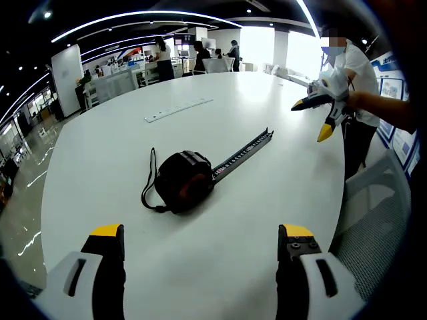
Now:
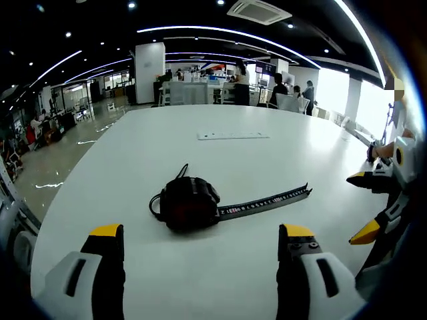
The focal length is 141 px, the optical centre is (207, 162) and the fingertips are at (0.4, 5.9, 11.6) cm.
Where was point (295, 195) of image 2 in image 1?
[262, 140]
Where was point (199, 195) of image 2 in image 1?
[197, 165]
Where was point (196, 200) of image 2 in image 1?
[196, 170]
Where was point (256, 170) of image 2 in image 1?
[216, 130]
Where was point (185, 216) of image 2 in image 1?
[189, 192]
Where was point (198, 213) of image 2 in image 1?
[199, 183]
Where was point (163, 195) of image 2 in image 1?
[161, 181]
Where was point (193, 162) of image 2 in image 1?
[157, 144]
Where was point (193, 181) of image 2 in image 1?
[184, 155]
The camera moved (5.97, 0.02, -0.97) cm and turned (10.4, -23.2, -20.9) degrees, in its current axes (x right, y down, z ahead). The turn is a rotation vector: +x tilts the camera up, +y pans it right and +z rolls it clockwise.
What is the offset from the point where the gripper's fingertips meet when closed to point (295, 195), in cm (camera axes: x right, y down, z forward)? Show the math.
In image 1: (262, 140)
Lens distortion: too large to triangulate
Depth by eye ≈ 25.6 cm
Right of the camera ≈ 19.0 cm
Down from the camera ≈ 7.2 cm
From the fingertips = (right, down, depth) - fingertips = (19.0, 7.2, 25.6) - (0.4, 5.9, 11.6) = (18.6, 1.3, 14.0) cm
Would closing now pinch that exact spot? no
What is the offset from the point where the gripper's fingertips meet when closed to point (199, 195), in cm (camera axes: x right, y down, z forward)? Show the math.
In image 1: (197, 165)
Lens distortion: small
Corrected for the turn = (197, 165) rotated by (-10.4, 23.2, 20.9) degrees = (250, 199)
Shift in x = 250 - 199 = 51 px
Pixels from centre = 250 - 207 = 43 px
Depth = (focal length · move right - pixels from centre · move ahead) / shift = (141 · 5.97 - 43 · (-0.97)) / 51 = (841.77 - (-41.71)) / 51 = 883.48 / 51 = 17.3 cm
Right of the camera ≈ -1.1 cm
Down from the camera ≈ 4.2 cm
From the fingertips = (right, down, depth) - fingertips = (-1.1, 4.2, 17.3) - (0.4, 5.9, 11.6) = (-1.5, -1.7, 5.7) cm
Would closing now pinch that exact spot? no
